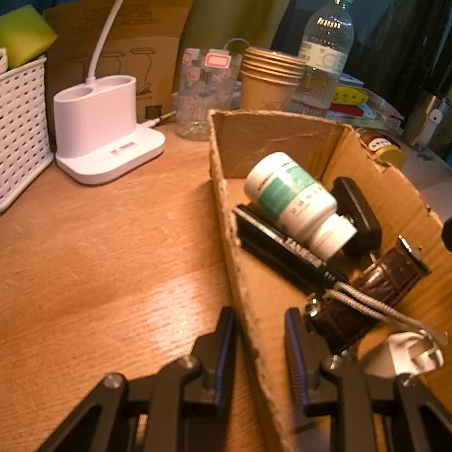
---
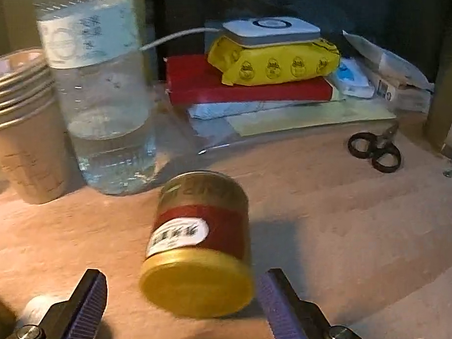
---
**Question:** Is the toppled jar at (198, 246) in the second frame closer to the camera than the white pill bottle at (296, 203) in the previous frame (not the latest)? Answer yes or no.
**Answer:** Yes

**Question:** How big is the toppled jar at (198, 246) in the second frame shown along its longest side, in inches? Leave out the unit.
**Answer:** 3.1

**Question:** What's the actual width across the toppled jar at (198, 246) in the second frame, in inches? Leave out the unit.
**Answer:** 1.9

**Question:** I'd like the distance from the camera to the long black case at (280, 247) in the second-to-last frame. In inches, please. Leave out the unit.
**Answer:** 5.8

